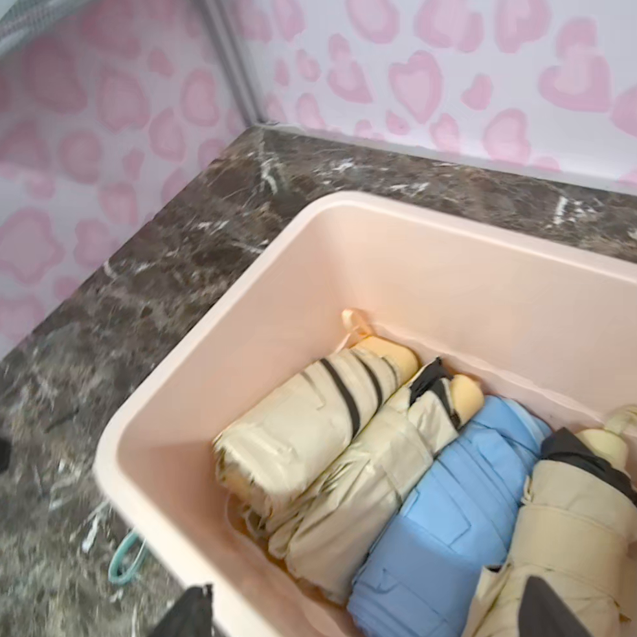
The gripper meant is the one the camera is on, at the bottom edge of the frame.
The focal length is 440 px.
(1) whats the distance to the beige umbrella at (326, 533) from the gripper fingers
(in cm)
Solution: 16.3 centimetres
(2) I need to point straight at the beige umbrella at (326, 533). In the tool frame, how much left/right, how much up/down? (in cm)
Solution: 1.4 centimetres to the left, 10.6 centimetres down
